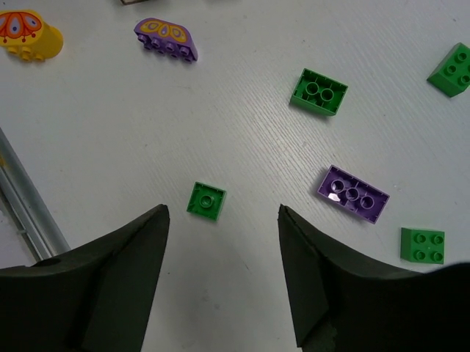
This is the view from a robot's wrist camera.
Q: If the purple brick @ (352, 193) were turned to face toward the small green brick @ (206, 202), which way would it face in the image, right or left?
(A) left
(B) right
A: A
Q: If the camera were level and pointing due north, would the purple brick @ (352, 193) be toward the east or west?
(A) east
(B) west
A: A
